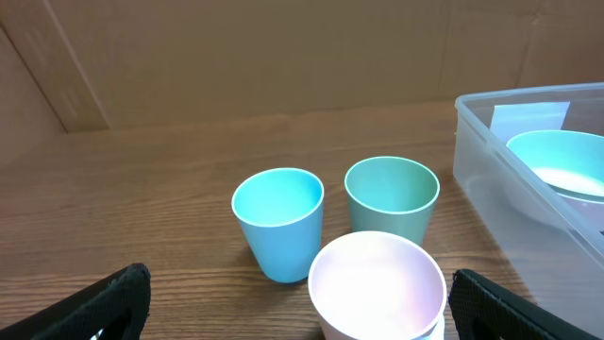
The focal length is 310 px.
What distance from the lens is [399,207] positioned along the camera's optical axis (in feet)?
0.979

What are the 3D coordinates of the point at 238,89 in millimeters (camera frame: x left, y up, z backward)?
(122, 153, -575)

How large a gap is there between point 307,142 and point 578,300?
1.215 feet

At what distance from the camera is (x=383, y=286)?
22.0 centimetres

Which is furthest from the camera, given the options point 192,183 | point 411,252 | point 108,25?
point 108,25

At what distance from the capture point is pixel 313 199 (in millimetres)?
272

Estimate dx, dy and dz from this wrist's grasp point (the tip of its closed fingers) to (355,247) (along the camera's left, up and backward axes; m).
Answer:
(-0.036, -0.018, -0.113)

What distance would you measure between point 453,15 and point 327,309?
520 millimetres

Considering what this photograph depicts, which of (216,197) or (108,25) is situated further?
(108,25)

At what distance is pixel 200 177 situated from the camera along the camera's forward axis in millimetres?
441

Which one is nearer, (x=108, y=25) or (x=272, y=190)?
(x=272, y=190)

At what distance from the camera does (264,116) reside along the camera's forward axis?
600 millimetres

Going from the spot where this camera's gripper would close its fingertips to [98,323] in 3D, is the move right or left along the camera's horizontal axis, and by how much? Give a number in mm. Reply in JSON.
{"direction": "left", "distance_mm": 47}

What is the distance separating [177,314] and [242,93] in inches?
16.41

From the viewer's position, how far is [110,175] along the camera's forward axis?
0.473 meters

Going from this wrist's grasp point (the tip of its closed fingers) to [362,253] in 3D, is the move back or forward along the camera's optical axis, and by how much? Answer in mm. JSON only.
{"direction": "forward", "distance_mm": 115}

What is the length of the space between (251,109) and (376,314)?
0.459 m

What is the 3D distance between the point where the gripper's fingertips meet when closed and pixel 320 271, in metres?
0.102

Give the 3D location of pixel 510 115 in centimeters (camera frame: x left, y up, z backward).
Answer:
(-23.4, 6.3, -34.4)

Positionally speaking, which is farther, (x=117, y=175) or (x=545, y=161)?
(x=117, y=175)

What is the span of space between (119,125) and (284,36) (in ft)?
1.258

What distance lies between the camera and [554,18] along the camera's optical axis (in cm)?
50.9

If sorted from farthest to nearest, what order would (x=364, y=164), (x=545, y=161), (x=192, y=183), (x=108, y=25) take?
(x=108, y=25)
(x=192, y=183)
(x=545, y=161)
(x=364, y=164)

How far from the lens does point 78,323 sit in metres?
0.065

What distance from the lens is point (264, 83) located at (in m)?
0.569

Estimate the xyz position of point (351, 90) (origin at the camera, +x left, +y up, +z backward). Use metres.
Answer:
(-0.090, 0.152, -0.576)

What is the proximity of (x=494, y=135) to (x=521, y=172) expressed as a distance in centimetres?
5.2
